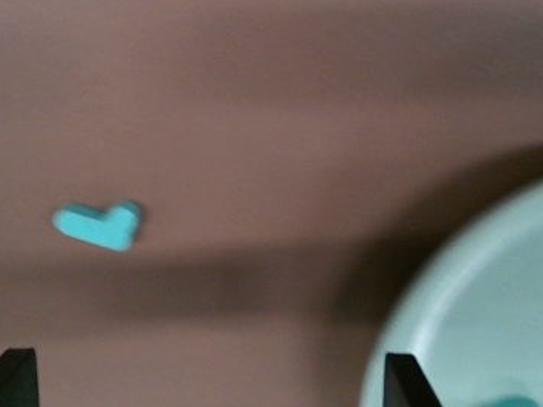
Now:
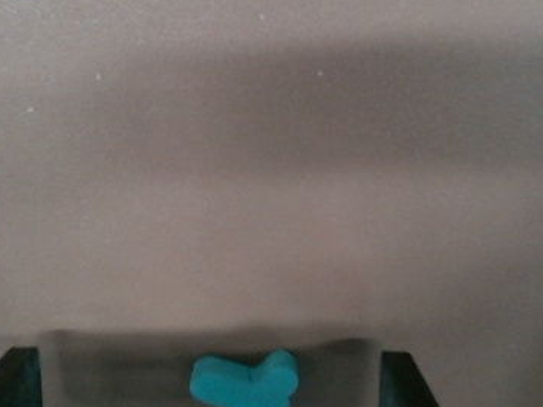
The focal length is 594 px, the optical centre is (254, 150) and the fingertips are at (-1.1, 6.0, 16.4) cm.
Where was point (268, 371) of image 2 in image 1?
[115, 213]
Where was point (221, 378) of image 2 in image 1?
[79, 217]
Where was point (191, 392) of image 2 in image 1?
[56, 225]
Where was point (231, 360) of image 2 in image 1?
[88, 206]
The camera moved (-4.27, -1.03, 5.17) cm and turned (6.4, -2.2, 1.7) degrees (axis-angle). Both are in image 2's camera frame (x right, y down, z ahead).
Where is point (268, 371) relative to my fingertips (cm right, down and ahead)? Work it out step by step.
Same point in image 1: (115, 213)
Lens distortion: small
With the camera's turn undone = (115, 213) rotated by (-6.4, 2.2, -1.7) degrees = (139, 284)
Shift in x = 139 - 268 = -129 px
Pixels from centre = 139 - 254 = -115 px
Depth = (focal length · move right - pixels from centre · move ahead) / shift = (594 · (-4.27) - (-115) · 5.17) / (-129) = (-2536.38 - (-594.55)) / (-129) = -1941.83 / (-129) = 15.1 cm
Right of the camera = (x - centre x) · depth / focal length = (268 - 254) · 15.1 / 594 = 0.4 cm
Down from the camera = (y - centre y) · depth / focal length = (371 - 150) · 15.1 / 594 = 5.6 cm
From the fingertips = (right, down, depth) - fingertips = (0.4, 5.6, 15.1) - (-1.1, 6.0, 16.4) = (1.5, -0.4, -1.3) cm
Is that point where the fingertips would close? yes
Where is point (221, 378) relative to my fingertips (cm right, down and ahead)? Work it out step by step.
Same point in image 1: (79, 217)
Lens distortion: small
With the camera's turn undone = (79, 217) rotated by (-6.4, 2.2, -1.7) degrees = (103, 289)
Shift in x = 103 - 221 = -118 px
Pixels from centre = 103 - 254 = -151 px
Depth = (focal length · move right - pixels from centre · move ahead) / shift = (594 · (-4.27) - (-151) · 5.17) / (-118) = (-2536.38 - (-780.67)) / (-118) = -1755.71 / (-118) = 14.9 cm
Right of the camera = (x - centre x) · depth / focal length = (221 - 254) · 14.9 / 594 = -0.8 cm
Down from the camera = (y - centre y) · depth / focal length = (378 - 150) · 14.9 / 594 = 5.7 cm
From the fingertips = (right, down, depth) - fingertips = (-0.8, 5.7, 14.9) - (-1.1, 6.0, 16.4) = (0.3, -0.3, -1.5) cm
Is that point where the fingertips would close? yes
